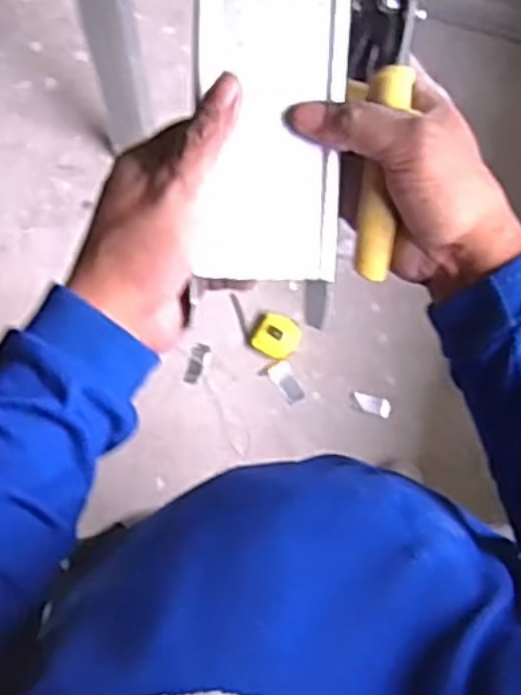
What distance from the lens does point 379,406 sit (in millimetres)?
1348

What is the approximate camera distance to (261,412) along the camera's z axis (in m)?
1.373

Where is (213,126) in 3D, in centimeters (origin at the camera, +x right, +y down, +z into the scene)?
(-2.0, -10.1, 39.4)

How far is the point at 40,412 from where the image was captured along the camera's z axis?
0.381m

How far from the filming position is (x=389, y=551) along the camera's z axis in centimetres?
33.4

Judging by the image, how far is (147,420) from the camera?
138.5cm

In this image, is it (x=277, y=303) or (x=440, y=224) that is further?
(x=277, y=303)

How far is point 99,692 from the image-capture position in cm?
23.8

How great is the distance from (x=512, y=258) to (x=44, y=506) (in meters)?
0.253

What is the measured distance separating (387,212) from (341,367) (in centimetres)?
95.2

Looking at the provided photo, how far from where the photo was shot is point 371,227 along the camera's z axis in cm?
42.5

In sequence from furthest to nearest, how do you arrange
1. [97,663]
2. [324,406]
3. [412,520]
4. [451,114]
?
[324,406] → [451,114] → [412,520] → [97,663]

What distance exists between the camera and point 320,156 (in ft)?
1.376

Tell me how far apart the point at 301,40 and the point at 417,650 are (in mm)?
291

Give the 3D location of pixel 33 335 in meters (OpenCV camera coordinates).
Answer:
(-0.100, -0.004, 0.388)

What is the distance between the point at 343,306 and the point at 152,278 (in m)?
0.982

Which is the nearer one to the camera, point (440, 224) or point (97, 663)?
point (97, 663)

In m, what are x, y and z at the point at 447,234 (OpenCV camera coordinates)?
(0.094, -0.056, 0.407)

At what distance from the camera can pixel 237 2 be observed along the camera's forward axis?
409 mm

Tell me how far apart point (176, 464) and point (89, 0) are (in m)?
0.690

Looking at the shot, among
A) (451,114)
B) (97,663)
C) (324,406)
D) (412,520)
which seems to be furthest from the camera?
(324,406)

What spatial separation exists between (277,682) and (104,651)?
0.179 ft

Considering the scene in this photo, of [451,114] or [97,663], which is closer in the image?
[97,663]
